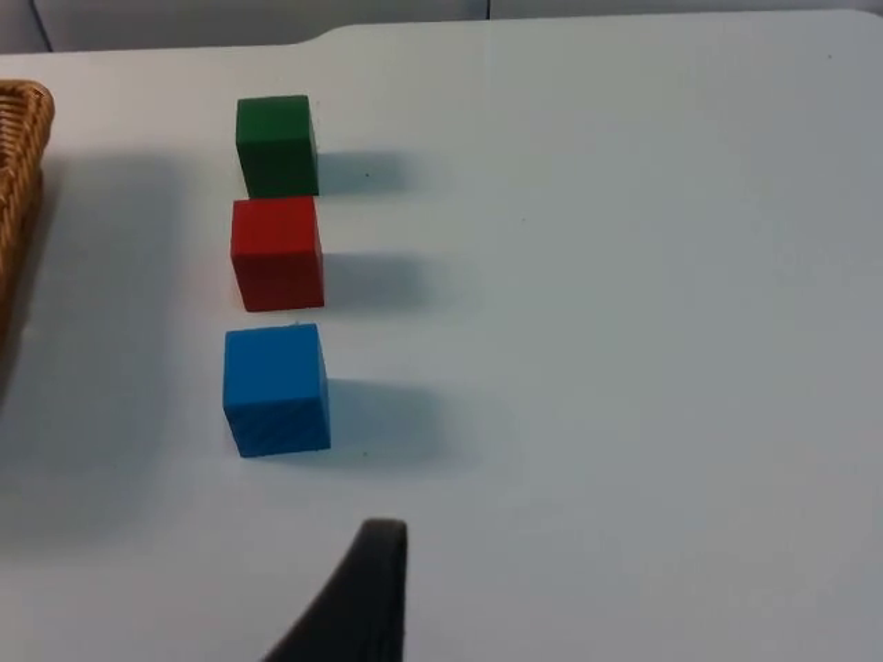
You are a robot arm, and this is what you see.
Horizontally in the photo, is the path from the small green cube at column 273, row 124 to the basket at column 25, row 102 to the right or to the left? left
From the camera's view, to reach the small red cube at column 273, row 244, which way must the basket at column 25, row 102 travel horizontally? right
Looking at the gripper camera image, is the small red cube at column 273, row 244 narrower than 4cm? Write 1 for yes and 0 for no. 0
To be placed on the small red cube at column 273, row 244, does the blue cube at column 273, row 366 have to go down or up in the frame? up
Estimate the width of the blue cube at column 273, row 366: is it below 3cm? Write 1 for yes and 0 for no. 0
When the basket at column 25, row 102 is moved to the blue cube at column 273, row 366, does it go right or left in the photo? right
For moving the basket at column 25, row 102 to the small red cube at column 273, row 244, state the direction in the image: up or down. down
